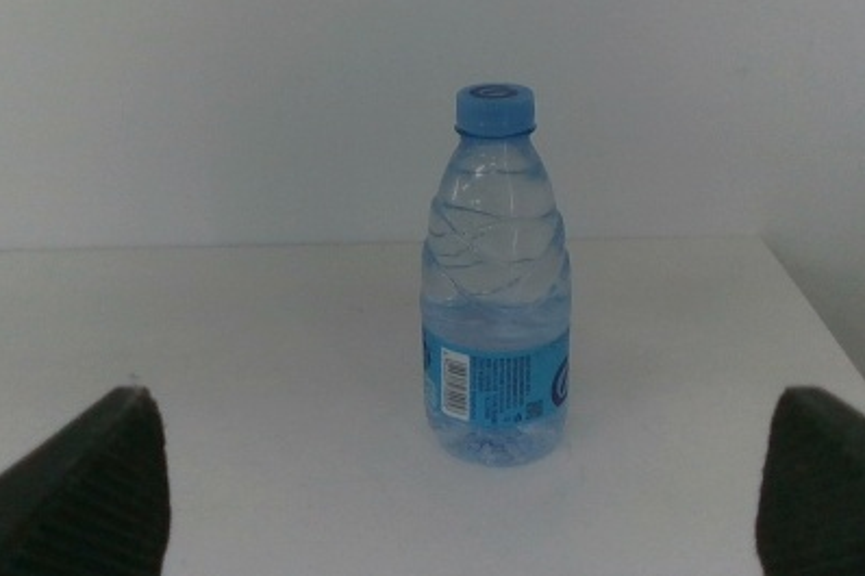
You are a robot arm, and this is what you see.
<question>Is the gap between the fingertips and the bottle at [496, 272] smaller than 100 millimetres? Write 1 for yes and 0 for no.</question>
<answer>0</answer>
